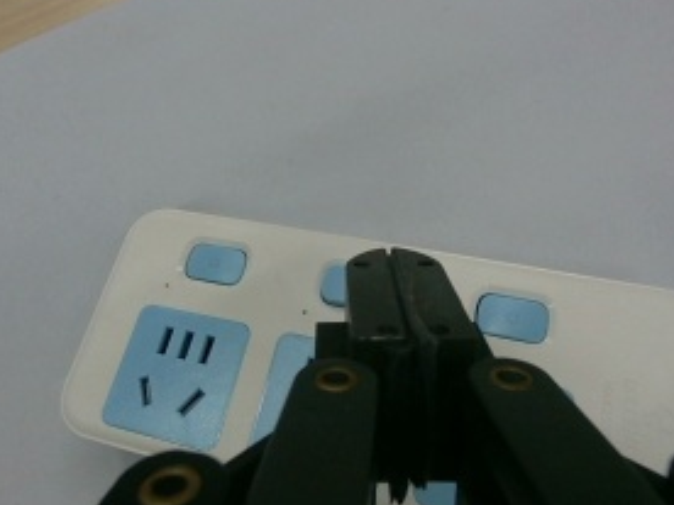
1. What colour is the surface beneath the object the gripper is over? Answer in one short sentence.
The surface is light grey.
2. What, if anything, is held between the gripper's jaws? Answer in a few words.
Nothing, the jaws are closed
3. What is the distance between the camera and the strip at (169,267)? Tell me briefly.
The depth is 0.157 meters.
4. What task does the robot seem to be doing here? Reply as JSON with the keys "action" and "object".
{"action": "pressing a switch", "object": "power strip"}
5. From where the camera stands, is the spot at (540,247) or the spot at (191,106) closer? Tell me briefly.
It's the spot at (540,247).
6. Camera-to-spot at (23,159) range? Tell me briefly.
0.222 meters, roughly.
